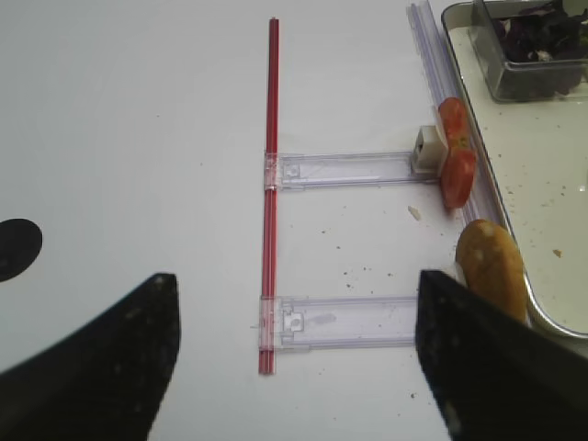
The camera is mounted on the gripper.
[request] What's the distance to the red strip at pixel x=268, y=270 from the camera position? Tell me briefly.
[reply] Depth: 355 millimetres.
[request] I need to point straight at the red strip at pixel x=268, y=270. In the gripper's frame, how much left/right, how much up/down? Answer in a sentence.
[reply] It's 20 millimetres to the left and 112 millimetres down in the gripper's frame.
